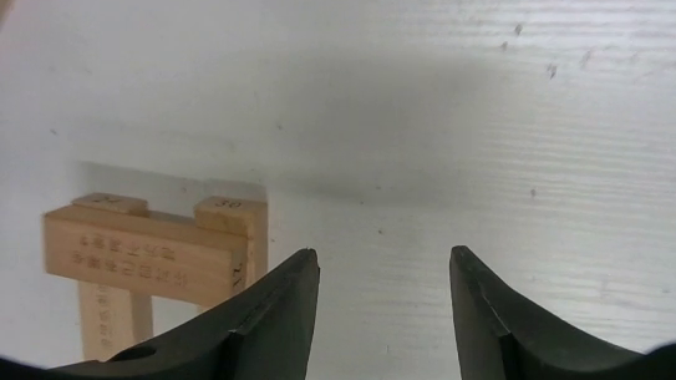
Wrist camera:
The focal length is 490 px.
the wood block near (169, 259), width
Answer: approximately 1.1 in
